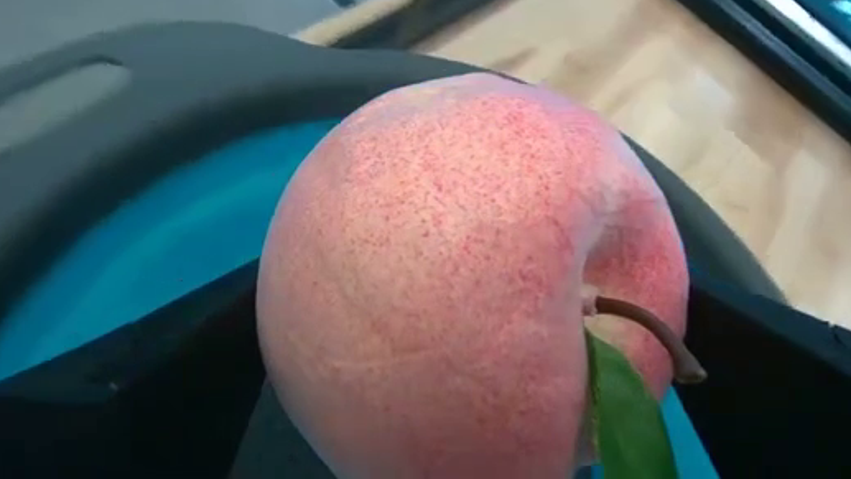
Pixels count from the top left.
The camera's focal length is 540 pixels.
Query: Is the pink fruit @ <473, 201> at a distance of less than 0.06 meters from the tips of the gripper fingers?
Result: yes
